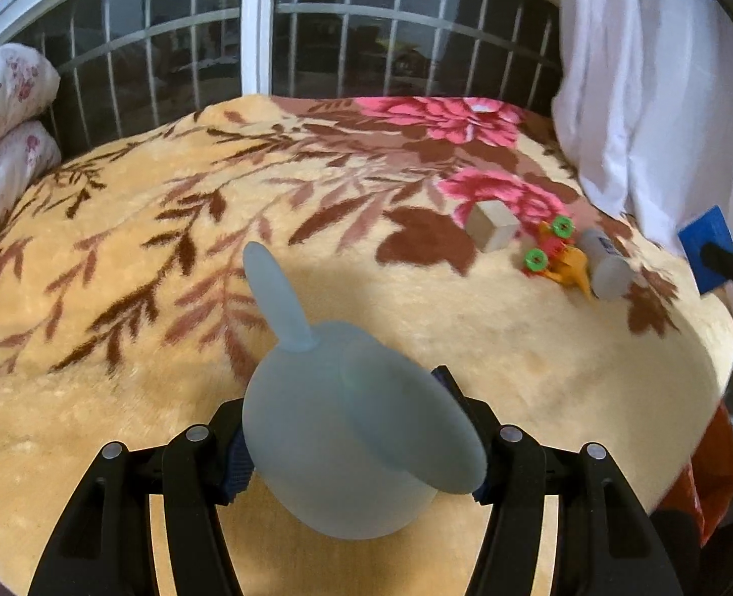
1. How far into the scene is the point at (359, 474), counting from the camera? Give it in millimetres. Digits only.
72
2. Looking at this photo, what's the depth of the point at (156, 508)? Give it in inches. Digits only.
3.5
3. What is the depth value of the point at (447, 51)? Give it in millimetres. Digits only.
553
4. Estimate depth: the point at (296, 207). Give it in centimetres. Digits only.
27.2
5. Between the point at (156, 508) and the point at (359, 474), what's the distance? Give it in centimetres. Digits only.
10.3
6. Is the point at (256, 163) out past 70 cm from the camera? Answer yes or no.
No
